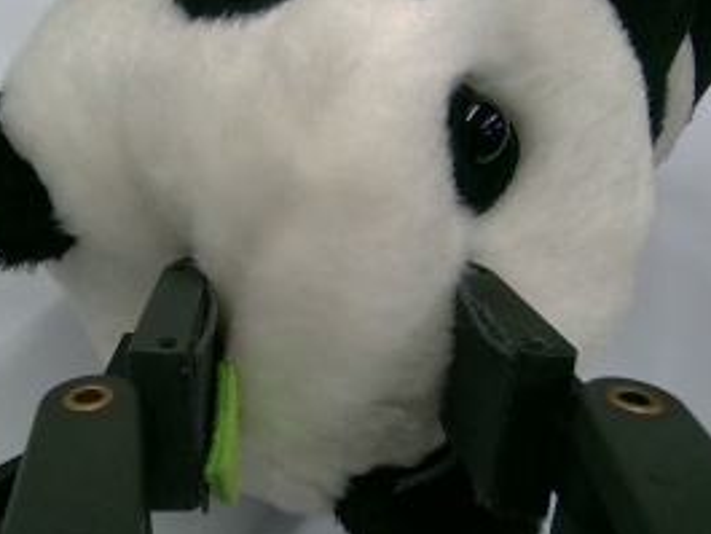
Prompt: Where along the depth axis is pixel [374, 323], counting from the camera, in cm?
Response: 9.2 cm

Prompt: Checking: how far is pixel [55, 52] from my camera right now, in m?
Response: 0.096 m

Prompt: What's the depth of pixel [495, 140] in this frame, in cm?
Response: 9.6 cm

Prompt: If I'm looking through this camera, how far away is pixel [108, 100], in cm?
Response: 10.4 cm

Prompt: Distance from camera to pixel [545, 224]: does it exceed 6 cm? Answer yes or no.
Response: Yes

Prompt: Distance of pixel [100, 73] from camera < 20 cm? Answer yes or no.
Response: Yes

